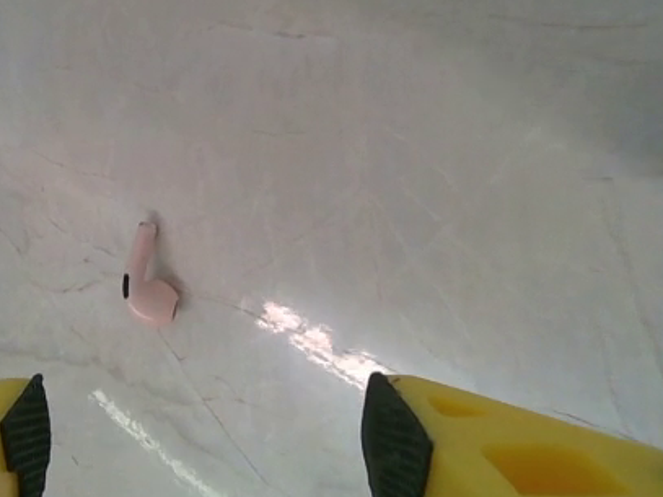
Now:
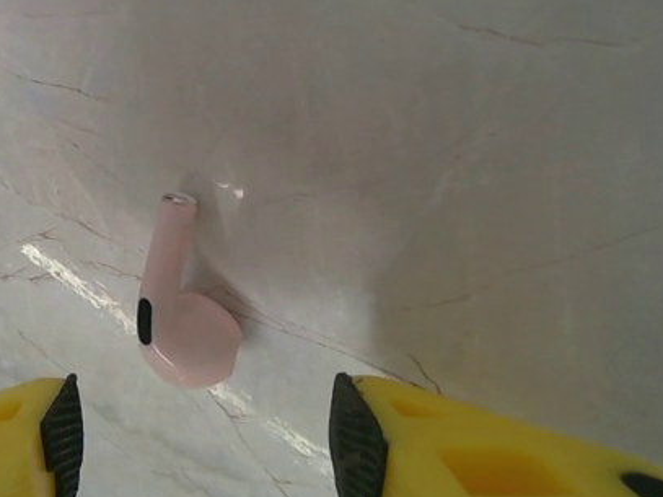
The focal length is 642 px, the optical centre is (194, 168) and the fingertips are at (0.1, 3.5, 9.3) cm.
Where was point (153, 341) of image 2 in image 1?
[130, 297]
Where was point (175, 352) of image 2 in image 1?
[141, 305]
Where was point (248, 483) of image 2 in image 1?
[191, 405]
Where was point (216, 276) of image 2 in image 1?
[168, 269]
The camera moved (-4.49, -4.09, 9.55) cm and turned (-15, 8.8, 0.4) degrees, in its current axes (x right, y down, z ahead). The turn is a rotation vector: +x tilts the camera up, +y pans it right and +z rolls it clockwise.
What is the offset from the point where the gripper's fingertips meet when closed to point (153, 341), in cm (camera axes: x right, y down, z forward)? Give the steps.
In image 1: (130, 297)
Lens distortion: small
With the camera's turn undone = (130, 297) rotated by (15, -8.8, -0.4) degrees = (30, 129)
Parallax in y = 129 - 341 = -212 px
Pixels from centre = 129 - 168 = -39 px
Depth = (focal length × move down - pixels from centre × move ahead) / parallax = (642 × (-4.09) - (-39) × 9.55) / (-212) = (-2625.78 - (-372.45)) / (-212) = -2253.33 / (-212) = 10.6 cm
Right of the camera = (x - centre x) × depth / focal length = (153 - 194) × 10.6 / 642 = -0.7 cm
Down from the camera = (y - centre y) × depth / focal length = (341 - 168) × 10.6 / 642 = 2.9 cm
Offset = (right, down, depth) - fingertips = (-0.7, 2.9, 10.6) - (0.1, 3.5, 9.3) = (-0.8, -0.6, 1.3) cm
Between the fingers? no
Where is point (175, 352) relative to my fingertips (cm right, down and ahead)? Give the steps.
In image 1: (141, 305)
Lens distortion: small
With the camera's turn undone = (141, 305) rotated by (15, -8.8, -0.4) degrees = (42, 137)
Parallax in y = 137 - 352 = -215 px
Pixels from centre = 137 - 168 = -31 px
Depth = (focal length × move down - pixels from centre × move ahead) / parallax = (642 × (-4.09) - (-31) × 9.55) / (-215) = (-2625.78 - (-296.05)) / (-215) = -2329.73 / (-215) = 10.8 cm
Right of the camera = (x - centre x) × depth / focal length = (175 - 194) × 10.8 / 642 = -0.3 cm
Down from the camera = (y - centre y) × depth / focal length = (352 - 168) × 10.8 / 642 = 3.1 cm
Offset = (right, down, depth) - fingertips = (-0.3, 3.1, 10.8) - (0.1, 3.5, 9.3) = (-0.4, -0.4, 1.5) cm
Between the fingers? no
